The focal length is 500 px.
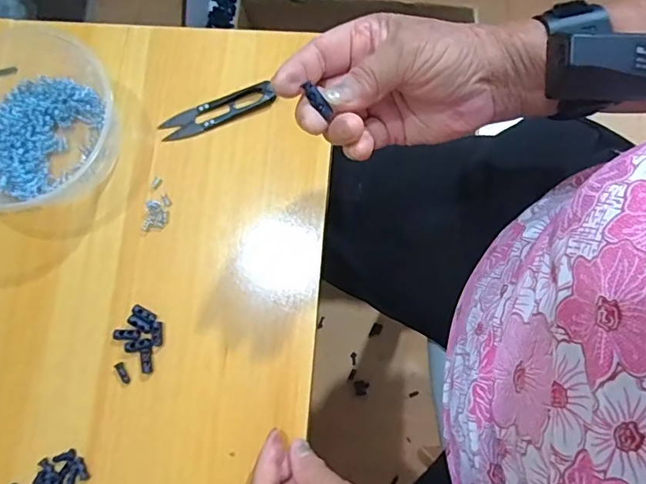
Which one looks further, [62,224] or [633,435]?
[62,224]

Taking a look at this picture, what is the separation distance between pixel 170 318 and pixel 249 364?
0.072m

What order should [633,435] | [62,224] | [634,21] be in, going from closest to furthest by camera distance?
1. [633,435]
2. [634,21]
3. [62,224]

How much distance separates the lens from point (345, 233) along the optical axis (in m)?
0.461

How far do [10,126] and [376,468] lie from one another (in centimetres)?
71.0

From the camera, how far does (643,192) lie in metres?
0.208

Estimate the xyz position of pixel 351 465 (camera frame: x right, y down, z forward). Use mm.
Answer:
(48, 374, 840)

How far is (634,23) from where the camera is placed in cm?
27.3

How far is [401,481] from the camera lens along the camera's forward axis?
821 mm

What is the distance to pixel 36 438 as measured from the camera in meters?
0.397

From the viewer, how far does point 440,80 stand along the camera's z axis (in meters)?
0.283

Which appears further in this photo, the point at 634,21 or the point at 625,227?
the point at 634,21

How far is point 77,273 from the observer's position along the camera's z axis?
419mm

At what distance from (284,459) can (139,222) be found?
21.9cm

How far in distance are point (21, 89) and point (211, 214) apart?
0.624ft

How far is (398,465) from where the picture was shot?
0.828 meters

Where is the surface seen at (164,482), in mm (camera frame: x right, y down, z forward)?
(-117, 178, 382)

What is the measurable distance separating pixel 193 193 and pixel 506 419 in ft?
0.962

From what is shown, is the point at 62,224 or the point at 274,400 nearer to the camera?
the point at 274,400

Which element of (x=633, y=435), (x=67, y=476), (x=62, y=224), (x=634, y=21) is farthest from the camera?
(x=62, y=224)

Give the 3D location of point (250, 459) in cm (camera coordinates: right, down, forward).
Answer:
(-5.4, 16.2, 37.8)

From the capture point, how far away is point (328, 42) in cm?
29.7

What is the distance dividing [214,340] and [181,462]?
9.1cm
